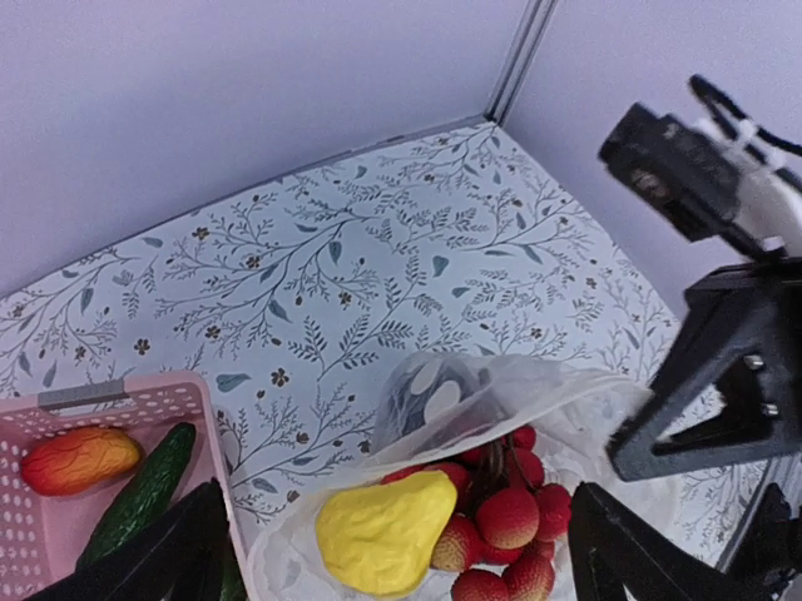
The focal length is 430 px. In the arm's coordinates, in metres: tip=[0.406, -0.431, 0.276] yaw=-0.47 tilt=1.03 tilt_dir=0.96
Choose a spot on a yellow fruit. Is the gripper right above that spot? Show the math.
Yellow fruit: pixel (377, 531)
Going straight down, the gripper lands at: (346, 523)
Offset right in the image ~ 0.015 m
Offset up in the image ~ -0.003 m
Image right, in the arm's axes = (cos(yaw), sin(yaw)) = (cos(-0.47), sin(-0.47)) = (0.892, -0.453)
Image up, in the arm's axes = (-sin(yaw), cos(yaw)) = (0.453, 0.892)
Move = offset right * image right + offset up * image up = 0.015 * (0.892, -0.453) + (-0.003) * (0.453, 0.892) = (0.012, -0.009) m
Goal = tip + move = (0.406, -0.431) + (0.012, -0.009) = (0.418, -0.440) m
Length of the move = sqrt(0.012**2 + (-0.009)**2) = 0.015 m
Lined up (within 0.02 m)? 0.015 < 0.02, so yes
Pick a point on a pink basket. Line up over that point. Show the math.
Pink basket: pixel (163, 400)
Going straight down, the gripper lands at: (346, 523)
Offset right in the image ~ -0.138 m
Offset up in the image ~ 0.080 m
Image right, in the arm's axes = (cos(yaw), sin(yaw)) = (cos(-0.47), sin(-0.47)) = (0.892, -0.453)
Image up, in the arm's axes = (-sin(yaw), cos(yaw)) = (0.453, 0.892)
Move = offset right * image right + offset up * image up = -0.138 * (0.892, -0.453) + 0.080 * (0.453, 0.892) = (-0.087, 0.134) m
Goal = tip + move = (0.406, -0.431) + (-0.087, 0.134) = (0.319, -0.297) m
Length of the move = sqrt((-0.087)**2 + 0.134**2) = 0.160 m
Lined up before moving (within 0.02 m)? 0.160 >= 0.02, so no
